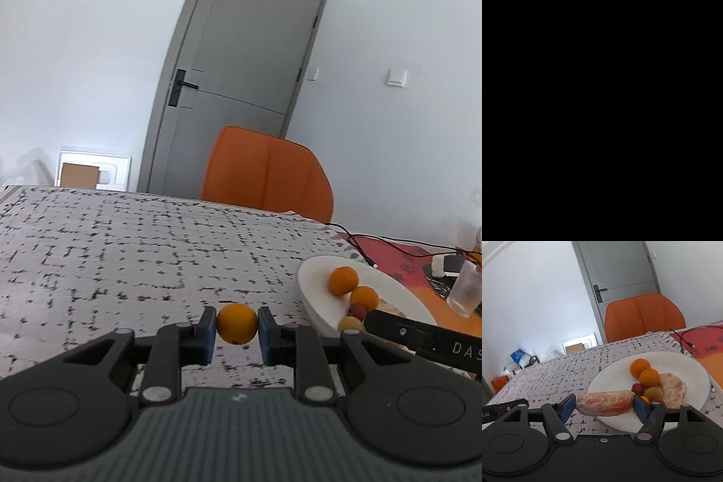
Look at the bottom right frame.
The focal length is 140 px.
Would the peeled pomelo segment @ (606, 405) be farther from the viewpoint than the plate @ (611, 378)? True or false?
False

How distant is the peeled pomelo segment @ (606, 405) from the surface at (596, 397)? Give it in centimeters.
Around 1.1 centimeters

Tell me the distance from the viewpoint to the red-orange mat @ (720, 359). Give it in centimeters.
Around 24.3 centimeters

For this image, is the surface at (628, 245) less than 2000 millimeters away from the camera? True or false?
True

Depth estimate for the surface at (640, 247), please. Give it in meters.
Around 1.222 meters

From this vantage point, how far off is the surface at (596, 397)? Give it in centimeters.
Around 12.0 centimeters

